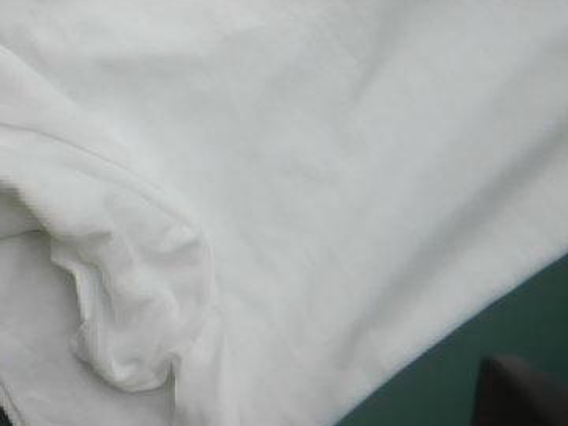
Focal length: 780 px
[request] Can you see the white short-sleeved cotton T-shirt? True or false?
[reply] True.
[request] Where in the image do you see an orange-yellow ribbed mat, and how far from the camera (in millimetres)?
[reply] I don't see an orange-yellow ribbed mat.
